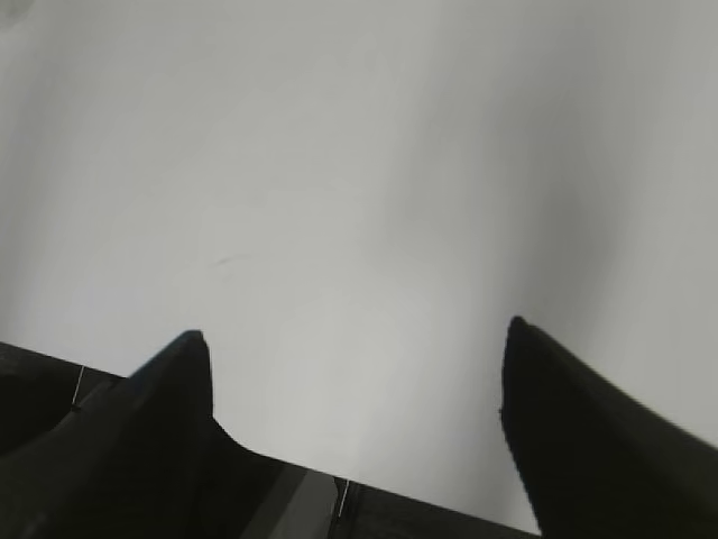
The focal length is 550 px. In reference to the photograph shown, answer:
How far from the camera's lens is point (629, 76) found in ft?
1.182

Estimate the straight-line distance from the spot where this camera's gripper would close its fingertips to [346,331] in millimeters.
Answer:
259

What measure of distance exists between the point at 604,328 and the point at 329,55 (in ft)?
0.849

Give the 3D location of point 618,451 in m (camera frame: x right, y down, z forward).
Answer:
(0.035, 0.027, 0.075)

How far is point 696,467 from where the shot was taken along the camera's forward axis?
0.228 feet

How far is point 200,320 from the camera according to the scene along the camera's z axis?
389 mm

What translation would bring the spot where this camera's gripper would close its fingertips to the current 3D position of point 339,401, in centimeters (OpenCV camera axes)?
(-1.4, 7.9, 25.7)

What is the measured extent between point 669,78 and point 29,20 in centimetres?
44.6

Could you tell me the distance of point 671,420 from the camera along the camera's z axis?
354 millimetres

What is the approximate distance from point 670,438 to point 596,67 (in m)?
0.338

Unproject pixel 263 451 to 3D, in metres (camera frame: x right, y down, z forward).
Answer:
(-0.068, 0.140, 0.384)

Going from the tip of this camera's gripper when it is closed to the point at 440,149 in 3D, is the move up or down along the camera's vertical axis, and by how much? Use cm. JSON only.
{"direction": "up", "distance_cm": 9.3}

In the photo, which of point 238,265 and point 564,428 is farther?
point 238,265

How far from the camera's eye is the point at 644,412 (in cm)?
8.5

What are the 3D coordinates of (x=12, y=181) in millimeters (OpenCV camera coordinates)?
(-254, -50, 404)

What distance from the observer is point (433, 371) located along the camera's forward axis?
37.1 cm

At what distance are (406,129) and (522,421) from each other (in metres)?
0.290

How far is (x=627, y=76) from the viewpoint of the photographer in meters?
0.360

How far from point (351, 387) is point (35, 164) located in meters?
0.279

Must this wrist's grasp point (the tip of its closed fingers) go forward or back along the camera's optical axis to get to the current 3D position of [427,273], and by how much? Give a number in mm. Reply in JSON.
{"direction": "forward", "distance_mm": 251}

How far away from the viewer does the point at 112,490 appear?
7.5 centimetres

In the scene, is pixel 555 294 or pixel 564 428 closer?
pixel 564 428

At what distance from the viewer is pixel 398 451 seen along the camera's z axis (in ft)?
1.224

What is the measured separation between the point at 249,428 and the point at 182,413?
0.990 ft

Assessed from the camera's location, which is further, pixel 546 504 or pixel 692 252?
pixel 692 252
